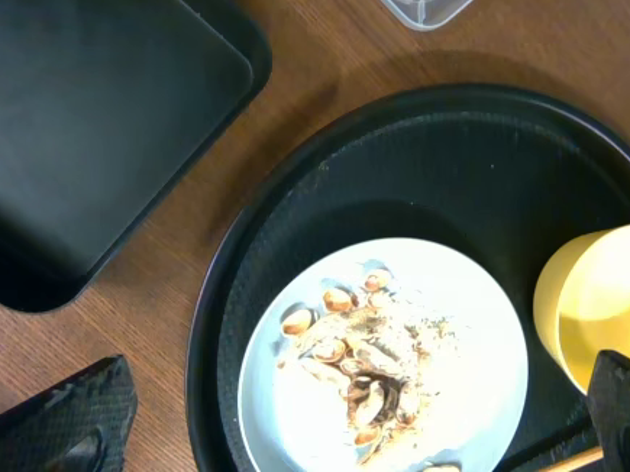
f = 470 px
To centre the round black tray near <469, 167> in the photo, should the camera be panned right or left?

right

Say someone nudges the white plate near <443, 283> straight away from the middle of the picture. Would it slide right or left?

right

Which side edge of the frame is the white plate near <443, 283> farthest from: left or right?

left

